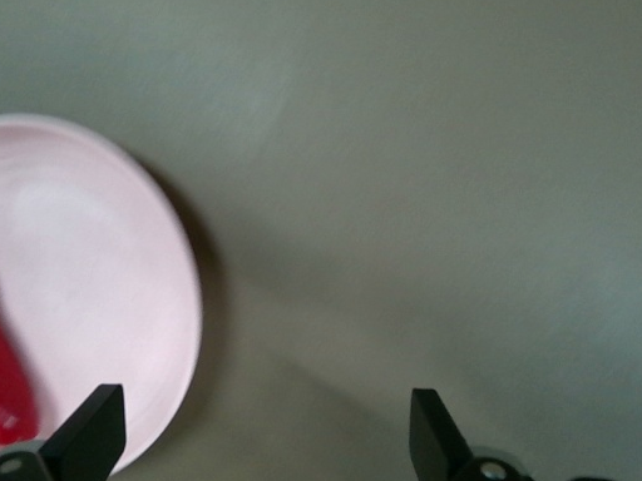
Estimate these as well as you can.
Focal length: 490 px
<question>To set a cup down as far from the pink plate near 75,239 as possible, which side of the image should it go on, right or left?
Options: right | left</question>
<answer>right</answer>
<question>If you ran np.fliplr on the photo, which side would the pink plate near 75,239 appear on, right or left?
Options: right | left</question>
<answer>right</answer>
